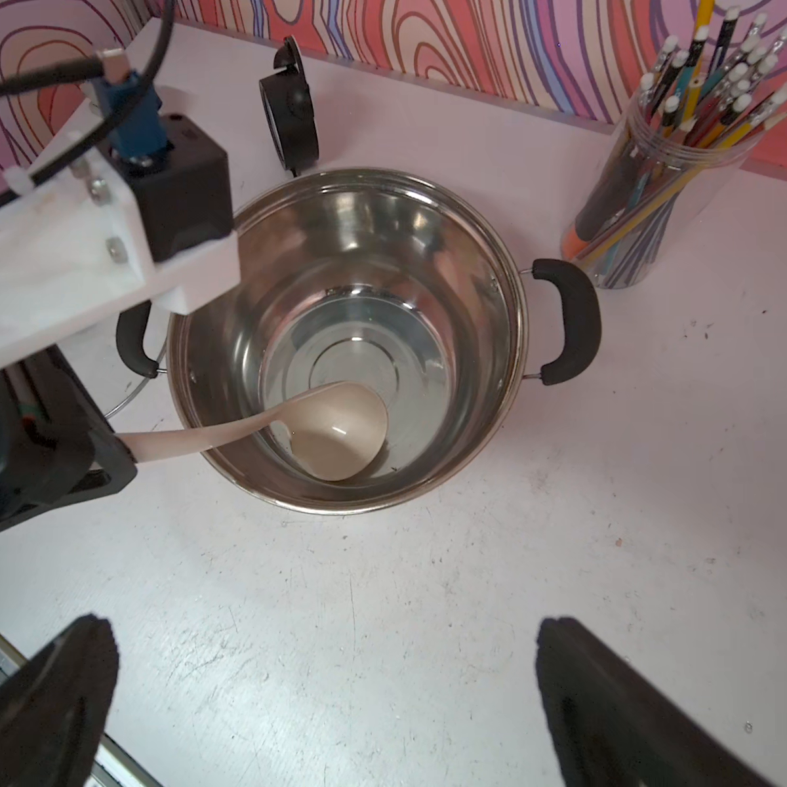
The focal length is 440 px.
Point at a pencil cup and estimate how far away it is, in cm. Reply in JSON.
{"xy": [658, 178], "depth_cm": 31.8}
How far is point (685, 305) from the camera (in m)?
0.409
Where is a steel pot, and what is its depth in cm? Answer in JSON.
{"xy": [378, 296], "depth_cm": 45.1}
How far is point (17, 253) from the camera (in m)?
0.120
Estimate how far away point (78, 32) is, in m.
0.635
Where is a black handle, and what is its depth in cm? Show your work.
Pixel: (580, 304)
Endpoints: (563, 261), (573, 377)
Span in the image = √((573 - 563)² + (377 - 261)²) = 116 px
Real span ≈ 7.5 cm
Depth = focal length · real span / span in the image = 440 · 7.5 / 116 = 28.4 cm
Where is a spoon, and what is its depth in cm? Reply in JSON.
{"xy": [335, 419], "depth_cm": 38.9}
